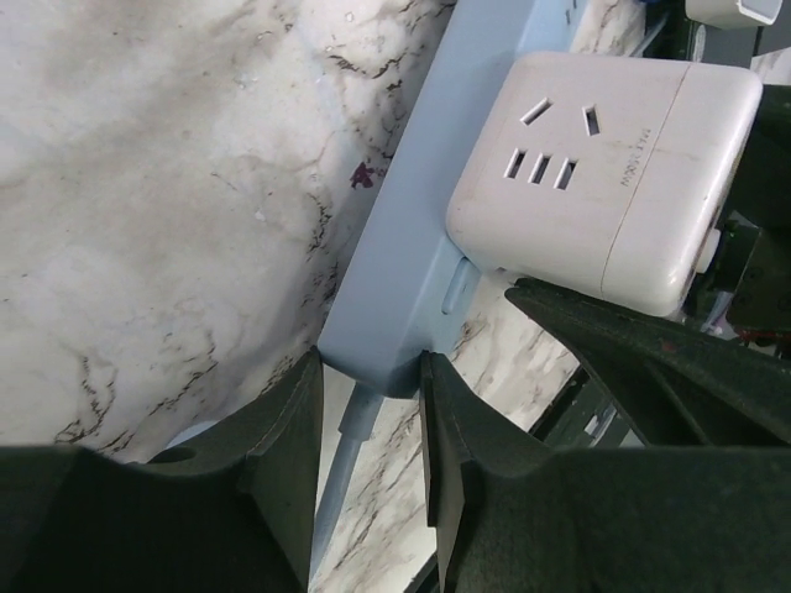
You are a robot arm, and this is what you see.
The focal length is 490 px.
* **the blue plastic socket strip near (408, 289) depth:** 13 centimeters
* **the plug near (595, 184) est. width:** 6 centimeters
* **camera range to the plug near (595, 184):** 11 centimeters
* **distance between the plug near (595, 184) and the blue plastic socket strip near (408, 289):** 5 centimeters
